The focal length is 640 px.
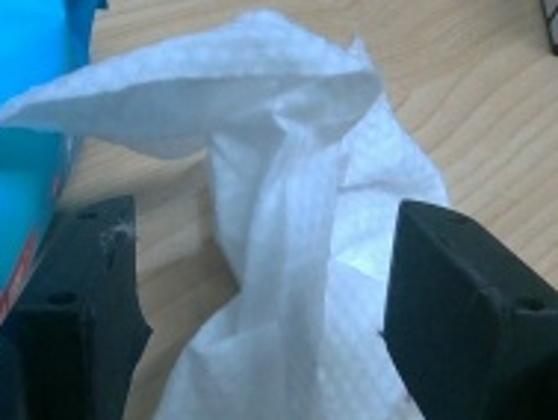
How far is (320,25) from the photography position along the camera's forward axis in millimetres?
239

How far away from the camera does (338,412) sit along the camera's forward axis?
0.412ft

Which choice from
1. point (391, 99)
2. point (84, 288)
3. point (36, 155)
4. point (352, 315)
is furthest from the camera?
point (391, 99)

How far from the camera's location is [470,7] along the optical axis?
0.877 ft

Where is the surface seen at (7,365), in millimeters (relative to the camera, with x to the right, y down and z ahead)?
(-28, 16, 64)

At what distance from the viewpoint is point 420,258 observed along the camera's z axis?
0.094 m

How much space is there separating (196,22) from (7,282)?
0.144 m

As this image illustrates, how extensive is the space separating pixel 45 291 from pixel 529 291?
5.7 centimetres

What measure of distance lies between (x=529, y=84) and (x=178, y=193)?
0.456ft

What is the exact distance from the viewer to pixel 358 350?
0.134 m

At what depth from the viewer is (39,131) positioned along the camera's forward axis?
11.6 centimetres

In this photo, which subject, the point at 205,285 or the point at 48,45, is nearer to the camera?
the point at 48,45

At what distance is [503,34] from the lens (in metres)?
0.259

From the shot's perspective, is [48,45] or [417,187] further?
[417,187]

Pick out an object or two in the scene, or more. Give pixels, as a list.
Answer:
- white wipe [290,320]

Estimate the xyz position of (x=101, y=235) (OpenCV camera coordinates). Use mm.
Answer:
(-25, 4, 88)

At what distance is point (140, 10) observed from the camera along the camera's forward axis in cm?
22.6

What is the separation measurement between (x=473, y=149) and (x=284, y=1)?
9.0 cm
